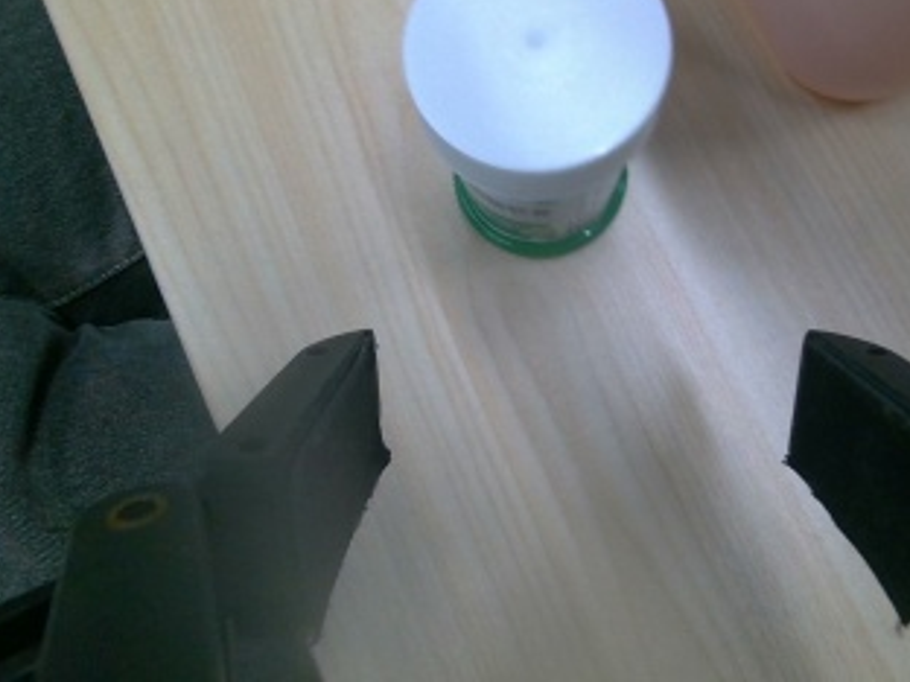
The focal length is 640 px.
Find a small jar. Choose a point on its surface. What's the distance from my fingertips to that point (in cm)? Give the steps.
Where the fingertips would meet: pixel (579, 368), depth: about 11.2 cm
Small jar: pixel (538, 59), depth: about 9.2 cm
Ahead = object depth - fingertip depth = 9.2 - 11.2 = -2.0 cm
Right of the fingertips: about -0.8 cm
Down from the fingertips: about -4.6 cm
Total distance = sqrt(ahead^2 + right^2 + down^2) = sqrt((-2.0)^2 + (-0.8)^2 + (-4.6)^2) = 5.1 cm
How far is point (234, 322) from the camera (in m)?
0.15
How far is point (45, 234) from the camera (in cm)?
25.0
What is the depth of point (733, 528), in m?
0.14
